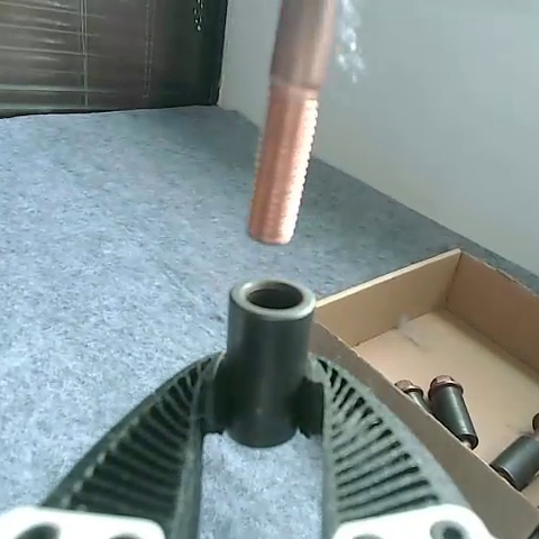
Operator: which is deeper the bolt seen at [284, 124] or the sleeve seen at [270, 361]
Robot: The sleeve.
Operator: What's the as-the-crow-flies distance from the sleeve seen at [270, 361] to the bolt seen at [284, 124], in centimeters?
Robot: 4.7 cm.
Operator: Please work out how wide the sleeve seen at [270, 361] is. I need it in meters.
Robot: 0.017 m.
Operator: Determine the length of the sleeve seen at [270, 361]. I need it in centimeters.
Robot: 3.7 cm.
